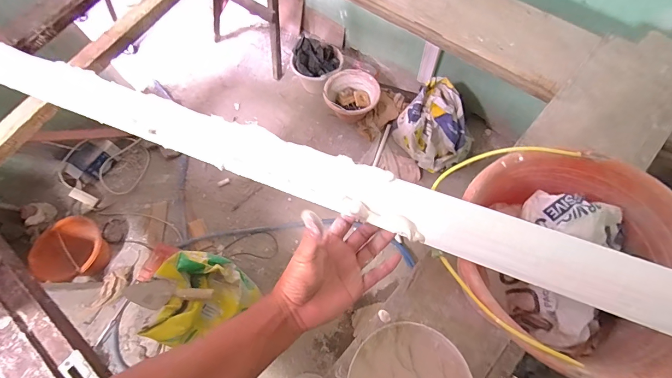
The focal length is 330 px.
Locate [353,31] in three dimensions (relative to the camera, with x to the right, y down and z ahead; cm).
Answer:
(9.2, -84.4, 175.6)

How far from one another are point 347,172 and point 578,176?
32.6cm

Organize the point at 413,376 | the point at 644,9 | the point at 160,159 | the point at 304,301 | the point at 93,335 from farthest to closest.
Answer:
the point at 160,159
the point at 93,335
the point at 644,9
the point at 413,376
the point at 304,301

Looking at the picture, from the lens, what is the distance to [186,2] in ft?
5.67

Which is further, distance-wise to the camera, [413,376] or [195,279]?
[195,279]

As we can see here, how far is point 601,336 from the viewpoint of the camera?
432 millimetres

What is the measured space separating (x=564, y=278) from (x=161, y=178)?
5.277 feet

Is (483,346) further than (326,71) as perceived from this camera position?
No

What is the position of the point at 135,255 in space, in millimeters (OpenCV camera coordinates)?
(-867, 290, 1415)

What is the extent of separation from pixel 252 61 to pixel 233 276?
4.200ft

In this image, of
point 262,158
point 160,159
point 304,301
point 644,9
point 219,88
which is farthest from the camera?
point 219,88

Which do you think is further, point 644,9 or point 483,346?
point 644,9

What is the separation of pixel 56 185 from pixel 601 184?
1.87 m

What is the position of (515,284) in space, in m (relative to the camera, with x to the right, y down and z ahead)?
(0.245, 0.130, 0.447)

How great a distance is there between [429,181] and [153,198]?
1.27m

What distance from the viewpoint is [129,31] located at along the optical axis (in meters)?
0.80

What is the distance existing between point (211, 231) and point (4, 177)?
89.5 cm

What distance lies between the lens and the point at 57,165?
5.189 feet

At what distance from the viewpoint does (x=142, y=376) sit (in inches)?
11.36

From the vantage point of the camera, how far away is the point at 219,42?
1875 mm

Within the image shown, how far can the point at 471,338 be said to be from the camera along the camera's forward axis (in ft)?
1.75

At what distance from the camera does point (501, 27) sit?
2.578 feet

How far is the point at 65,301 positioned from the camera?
3.792 feet
